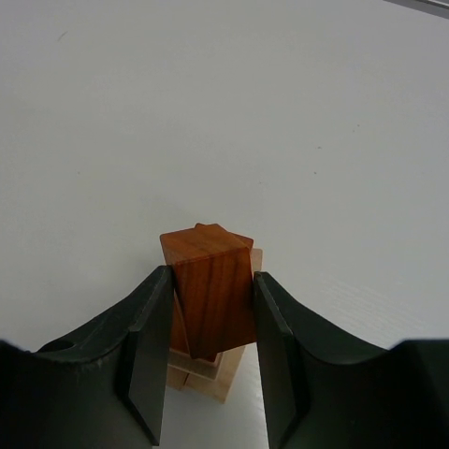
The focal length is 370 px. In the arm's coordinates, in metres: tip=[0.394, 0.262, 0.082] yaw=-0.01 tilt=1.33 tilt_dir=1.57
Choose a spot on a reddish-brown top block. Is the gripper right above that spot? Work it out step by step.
Reddish-brown top block: pixel (208, 257)
Spot straight below the gripper: (211, 282)
Gap right in the picture ≈ -0.001 m
Gap up in the picture ≈ 0.005 m
Picture right, in the arm's axes = (cos(yaw), sin(yaw)) = (cos(-0.01), sin(-0.01)) = (1.000, -0.010)
Picture up, in the arm's axes = (-sin(yaw), cos(yaw)) = (0.010, 1.000)
Move = gap right × picture right + gap up × picture up = -0.001 × (1.000, -0.010) + 0.005 × (0.010, 1.000) = (-0.001, 0.005) m
New position = tip + move = (0.394, 0.262) + (-0.001, 0.005) = (0.393, 0.267) m
Length of the move = √((-0.001)² + 0.005²) = 0.005 m
Lined up (within 0.02 m)? 0.005 < 0.02, so yes
